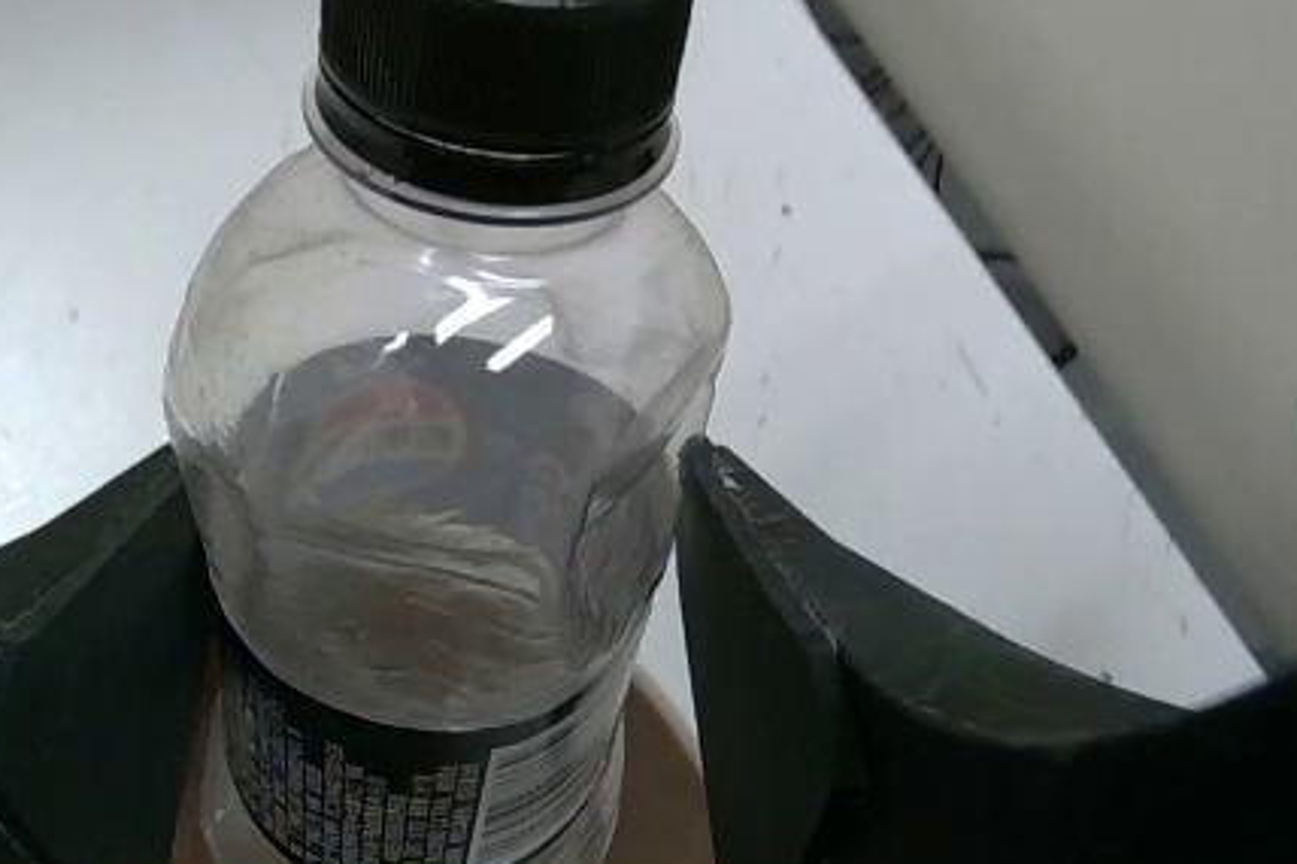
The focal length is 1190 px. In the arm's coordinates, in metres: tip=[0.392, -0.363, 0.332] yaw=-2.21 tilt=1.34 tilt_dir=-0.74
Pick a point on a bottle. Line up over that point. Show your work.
Bottle: at (450, 331)
Where the gripper would land: (450, 469)
Error right in the picture ≈ -0.019 m
Error up in the picture ≈ -0.005 m (measured in the arm's xy plane; from this camera angle, the point appears above the landing spot)
Picture right, in the arm's axes = (cos(yaw), sin(yaw)) = (cos(-2.21), sin(-2.21)) = (-0.597, -0.803)
Picture up, in the arm's axes = (-sin(yaw), cos(yaw)) = (0.803, -0.597)
Move = error right × picture right + error up × picture up = -0.019 × (-0.597, -0.803) + (-0.005) × (0.803, -0.597) = (0.007, 0.018) m
New position = tip + move = (0.392, -0.363) + (0.007, 0.018) = (0.399, -0.345) m
Length of the move = √(0.007² + 0.018²) = 0.019 m
Lined up before the move (within 0.02 m)? 0.019 < 0.02, so yes
